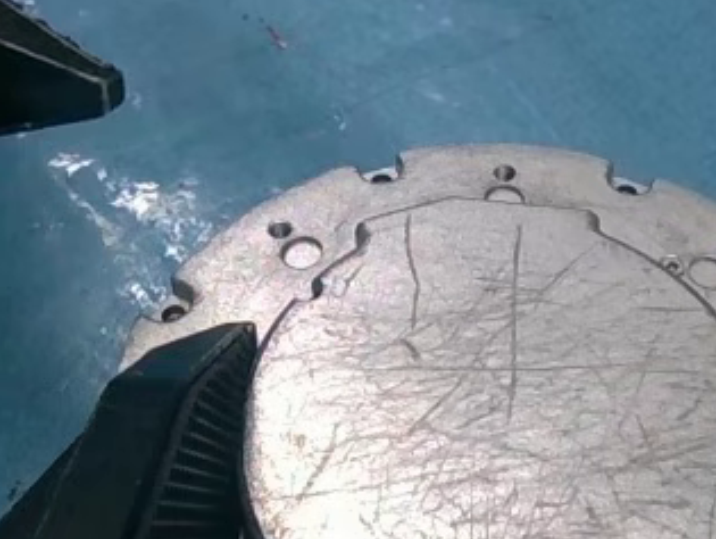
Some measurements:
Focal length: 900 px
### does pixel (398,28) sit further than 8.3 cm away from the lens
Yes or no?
yes

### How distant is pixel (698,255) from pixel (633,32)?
approximately 10.8 cm

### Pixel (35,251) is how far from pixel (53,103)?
approximately 6.6 cm

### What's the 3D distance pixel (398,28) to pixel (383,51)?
approximately 0.8 cm

